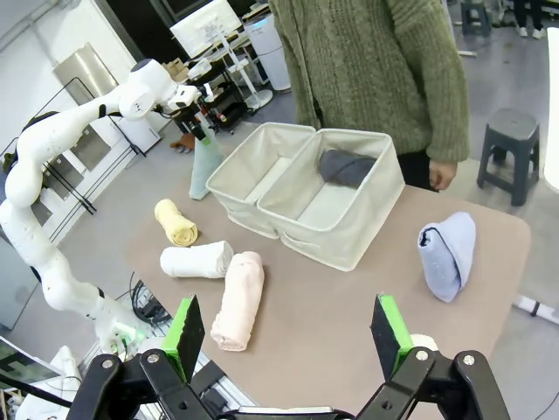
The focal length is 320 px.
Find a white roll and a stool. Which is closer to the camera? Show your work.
White roll: pixel (208, 260), depth: about 76.2 cm
Stool: pixel (513, 130), depth: about 126.1 cm
Depths: 76.2 < 126.1
Answer: white roll
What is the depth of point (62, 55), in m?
2.999
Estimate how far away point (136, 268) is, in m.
0.996
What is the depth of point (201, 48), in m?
2.907
